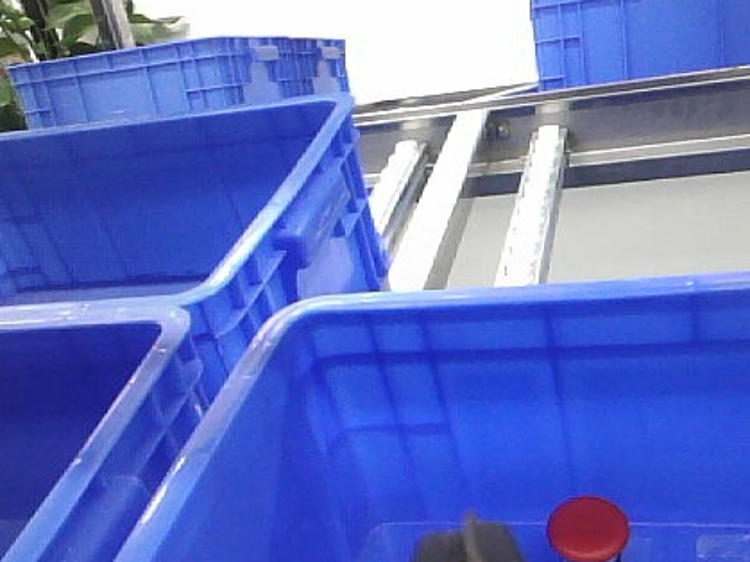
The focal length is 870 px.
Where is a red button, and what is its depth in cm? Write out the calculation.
Pixel: (586, 527)
Endpoints: (548, 529), (629, 529)
Span in pixels = 629 - 548 = 81 px
Physical span ≈ 3.7 cm
Distance = focal length · physical span / span in pixels = 870 · 3.7 / 81 = 39.7 cm
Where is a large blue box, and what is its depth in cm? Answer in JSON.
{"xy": [228, 215], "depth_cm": 77.7}
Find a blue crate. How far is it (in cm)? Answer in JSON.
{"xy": [736, 9], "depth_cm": 118.4}
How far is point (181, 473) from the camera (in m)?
0.36
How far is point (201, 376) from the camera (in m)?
0.47
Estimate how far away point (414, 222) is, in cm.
82.6
